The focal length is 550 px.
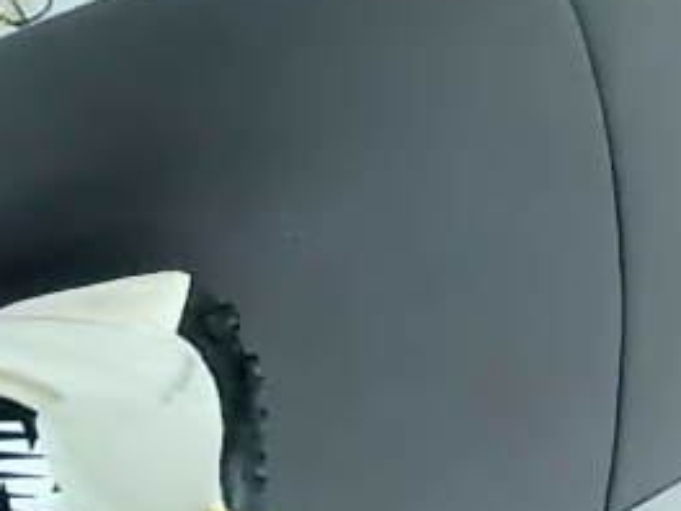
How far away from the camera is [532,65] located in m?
0.266

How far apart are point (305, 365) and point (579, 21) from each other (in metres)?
0.245

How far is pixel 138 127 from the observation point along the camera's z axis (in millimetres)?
230

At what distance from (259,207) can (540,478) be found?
25.0 centimetres

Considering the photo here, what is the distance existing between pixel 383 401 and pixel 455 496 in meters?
0.090

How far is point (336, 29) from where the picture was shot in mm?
241

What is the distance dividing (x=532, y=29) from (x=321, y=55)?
120mm

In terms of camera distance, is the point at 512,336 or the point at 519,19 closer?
the point at 519,19

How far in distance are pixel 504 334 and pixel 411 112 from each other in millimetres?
127

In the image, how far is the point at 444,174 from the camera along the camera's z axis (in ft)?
0.873

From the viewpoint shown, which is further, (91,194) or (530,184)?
(530,184)

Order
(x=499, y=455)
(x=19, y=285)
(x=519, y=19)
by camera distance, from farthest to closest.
(x=499, y=455)
(x=519, y=19)
(x=19, y=285)

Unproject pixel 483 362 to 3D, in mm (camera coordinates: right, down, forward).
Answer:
(82, 56, 293)

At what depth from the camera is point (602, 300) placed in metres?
0.304

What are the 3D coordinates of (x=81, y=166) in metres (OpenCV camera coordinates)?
(-0.116, -0.044, 0.227)

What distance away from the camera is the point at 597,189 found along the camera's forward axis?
28.8 centimetres

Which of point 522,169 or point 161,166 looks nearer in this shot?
point 161,166

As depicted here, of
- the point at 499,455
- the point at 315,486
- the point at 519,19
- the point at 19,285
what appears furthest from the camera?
the point at 499,455

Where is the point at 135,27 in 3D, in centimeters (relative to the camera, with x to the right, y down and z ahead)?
(-8.5, -10.7, 22.0)

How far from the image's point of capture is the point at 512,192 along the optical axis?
27.7 cm

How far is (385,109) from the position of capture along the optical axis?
9.99 inches

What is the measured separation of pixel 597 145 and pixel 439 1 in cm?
11.7

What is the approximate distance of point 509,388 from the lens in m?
0.301
